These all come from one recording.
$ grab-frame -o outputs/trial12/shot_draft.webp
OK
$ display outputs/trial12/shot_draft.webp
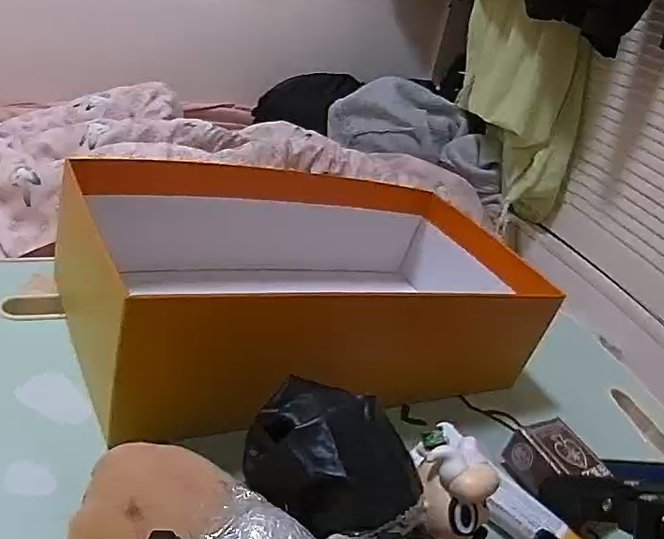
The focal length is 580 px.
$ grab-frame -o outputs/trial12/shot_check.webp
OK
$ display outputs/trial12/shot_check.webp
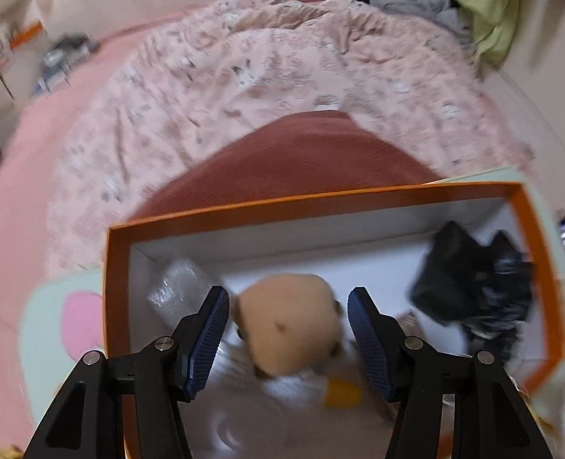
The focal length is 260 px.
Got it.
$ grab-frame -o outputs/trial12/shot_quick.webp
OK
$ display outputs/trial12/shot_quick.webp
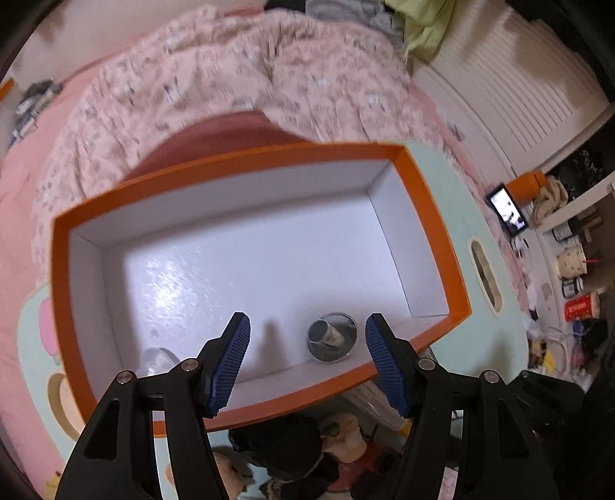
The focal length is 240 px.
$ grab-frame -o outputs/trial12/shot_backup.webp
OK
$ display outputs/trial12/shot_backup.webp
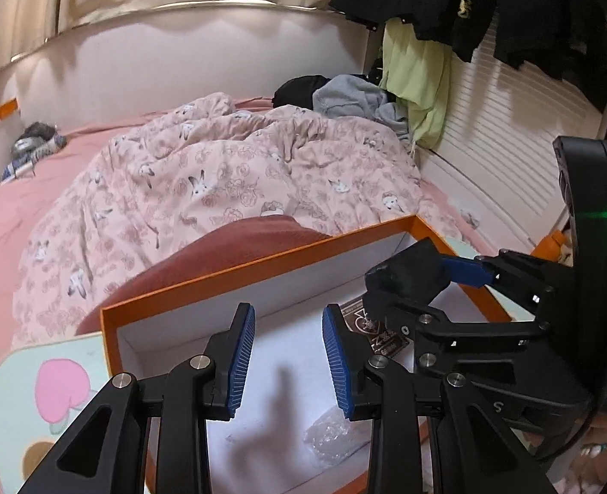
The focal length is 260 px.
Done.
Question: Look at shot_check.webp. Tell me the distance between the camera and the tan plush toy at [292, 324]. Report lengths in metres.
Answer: The tan plush toy at [292, 324] sits about 0.11 m away.

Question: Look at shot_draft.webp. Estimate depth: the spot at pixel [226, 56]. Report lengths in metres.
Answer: It's roughly 1.40 m from the lens.

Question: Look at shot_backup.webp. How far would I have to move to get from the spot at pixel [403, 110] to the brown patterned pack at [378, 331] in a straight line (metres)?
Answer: I'd say 1.02 m.

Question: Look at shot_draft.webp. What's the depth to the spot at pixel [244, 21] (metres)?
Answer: I'd say 1.37 m.

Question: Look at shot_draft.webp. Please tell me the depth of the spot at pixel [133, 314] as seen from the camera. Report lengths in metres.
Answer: Looks like 0.17 m.

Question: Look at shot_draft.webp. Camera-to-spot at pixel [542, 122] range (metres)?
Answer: The camera is 1.08 m from the spot at pixel [542, 122].

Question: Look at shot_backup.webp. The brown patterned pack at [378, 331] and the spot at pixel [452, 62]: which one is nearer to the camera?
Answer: The closer one is the brown patterned pack at [378, 331].

